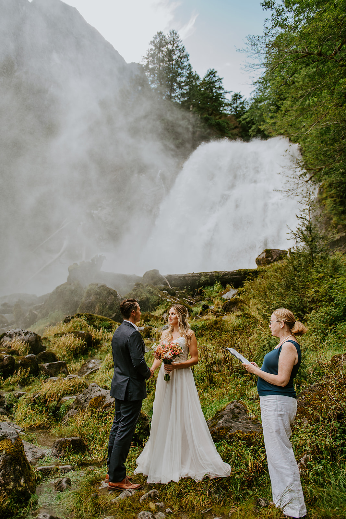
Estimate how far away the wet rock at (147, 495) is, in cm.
277.7
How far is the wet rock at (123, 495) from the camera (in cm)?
276.6
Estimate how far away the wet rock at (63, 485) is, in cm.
286.7
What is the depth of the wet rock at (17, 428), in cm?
422.7
